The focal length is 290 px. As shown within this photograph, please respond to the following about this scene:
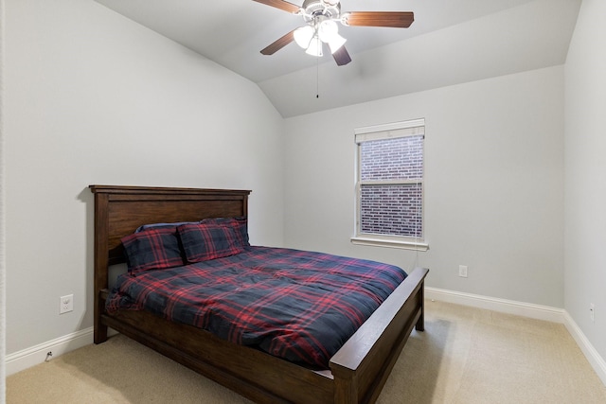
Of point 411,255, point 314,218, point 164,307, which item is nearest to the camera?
point 164,307

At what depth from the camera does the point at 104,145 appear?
7.92 feet

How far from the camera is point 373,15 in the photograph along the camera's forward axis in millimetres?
1889

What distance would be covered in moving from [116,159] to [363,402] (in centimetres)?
258

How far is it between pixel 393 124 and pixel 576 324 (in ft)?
8.33

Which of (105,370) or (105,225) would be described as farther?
(105,225)

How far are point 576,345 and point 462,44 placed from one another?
2759mm

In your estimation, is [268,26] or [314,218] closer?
[268,26]

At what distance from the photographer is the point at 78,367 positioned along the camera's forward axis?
1992 mm

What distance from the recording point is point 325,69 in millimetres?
3484

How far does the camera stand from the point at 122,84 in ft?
8.32

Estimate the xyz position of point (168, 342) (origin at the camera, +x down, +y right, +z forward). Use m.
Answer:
(0.90, -0.86, 1.84)

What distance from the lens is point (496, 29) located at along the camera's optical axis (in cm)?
258

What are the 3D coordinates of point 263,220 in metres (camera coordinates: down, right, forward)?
(0.27, -0.56, 4.11)

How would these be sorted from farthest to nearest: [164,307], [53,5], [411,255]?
[411,255], [53,5], [164,307]

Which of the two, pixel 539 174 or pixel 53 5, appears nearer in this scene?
pixel 53 5

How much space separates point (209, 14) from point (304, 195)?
2.47 m

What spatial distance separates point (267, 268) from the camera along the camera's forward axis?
2363mm

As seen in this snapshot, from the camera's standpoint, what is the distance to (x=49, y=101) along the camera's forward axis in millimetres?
2100

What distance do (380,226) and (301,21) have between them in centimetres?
251

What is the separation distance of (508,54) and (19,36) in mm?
3970

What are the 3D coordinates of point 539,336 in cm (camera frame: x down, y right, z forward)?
(113, 198, 241)

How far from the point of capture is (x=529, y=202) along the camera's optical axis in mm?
2812
